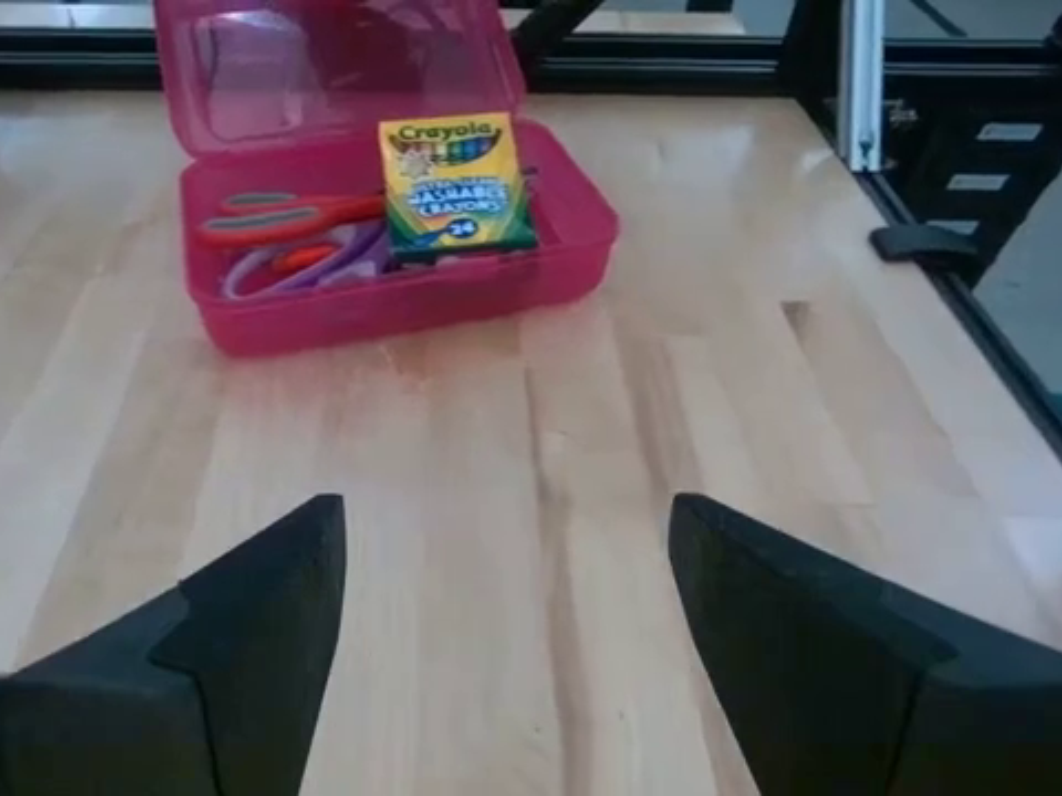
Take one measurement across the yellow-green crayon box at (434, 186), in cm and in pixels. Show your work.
Physical size: about 7.0 cm
Edges: (386, 193), (522, 176)
Size in pixels = sqrt((522 - 386)^2 + (193 - 176)^2) = 137 px
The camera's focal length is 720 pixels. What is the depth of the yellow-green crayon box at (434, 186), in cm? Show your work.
Distance from the camera = focal length * physical size / size in pixels = 720 * 7.0 / 137 = 36.8 cm
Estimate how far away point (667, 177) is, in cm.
46.6
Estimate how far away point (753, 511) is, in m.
0.29
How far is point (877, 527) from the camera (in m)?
0.28
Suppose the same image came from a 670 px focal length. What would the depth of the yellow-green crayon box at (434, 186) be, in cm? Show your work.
Distance from the camera = focal length * physical size / size in pixels = 670 * 7.0 / 137 = 34.2 cm
